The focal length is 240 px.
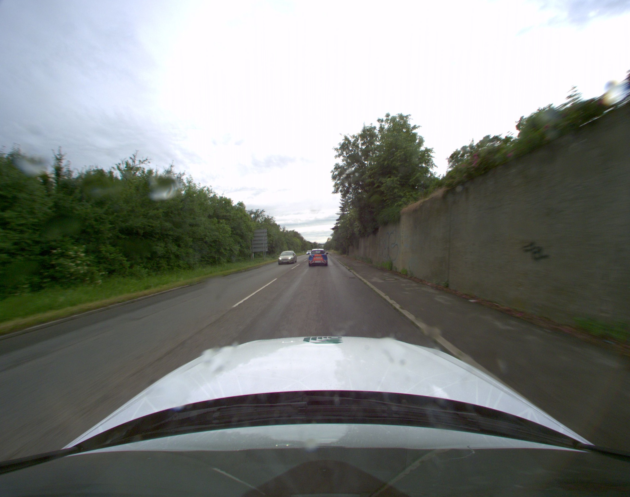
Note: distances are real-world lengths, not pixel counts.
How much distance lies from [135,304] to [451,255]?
10157 millimetres

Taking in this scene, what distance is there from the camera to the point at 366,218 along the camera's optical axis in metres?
19.2

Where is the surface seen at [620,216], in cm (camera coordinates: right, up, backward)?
(417, 42, -327)

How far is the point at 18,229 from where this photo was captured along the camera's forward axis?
28.6ft

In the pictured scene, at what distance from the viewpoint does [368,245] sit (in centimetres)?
2144

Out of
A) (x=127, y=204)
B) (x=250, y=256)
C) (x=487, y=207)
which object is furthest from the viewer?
(x=250, y=256)

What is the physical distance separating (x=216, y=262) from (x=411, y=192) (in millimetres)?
20034

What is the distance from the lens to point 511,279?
504 centimetres

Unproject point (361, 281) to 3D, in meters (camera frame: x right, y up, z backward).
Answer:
(1.93, -1.54, -10.79)

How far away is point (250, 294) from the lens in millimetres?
7894

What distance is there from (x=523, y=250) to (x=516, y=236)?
0.35 meters

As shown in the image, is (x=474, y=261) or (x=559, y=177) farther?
(x=474, y=261)

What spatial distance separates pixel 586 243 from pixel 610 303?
0.91 m

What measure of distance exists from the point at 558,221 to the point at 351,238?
27.1 metres

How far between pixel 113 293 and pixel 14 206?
14.6 feet

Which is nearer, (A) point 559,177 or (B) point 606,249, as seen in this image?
(B) point 606,249

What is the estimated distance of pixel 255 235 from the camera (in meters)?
35.5

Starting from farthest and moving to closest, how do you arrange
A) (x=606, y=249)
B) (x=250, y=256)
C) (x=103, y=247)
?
(x=250, y=256) > (x=103, y=247) > (x=606, y=249)

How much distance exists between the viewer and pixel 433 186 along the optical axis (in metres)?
11.0

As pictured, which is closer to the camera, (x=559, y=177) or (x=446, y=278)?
(x=559, y=177)

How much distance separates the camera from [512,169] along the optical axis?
5.19 meters

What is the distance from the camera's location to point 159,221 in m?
14.8

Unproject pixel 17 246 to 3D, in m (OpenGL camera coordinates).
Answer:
(-11.01, 0.02, -8.59)
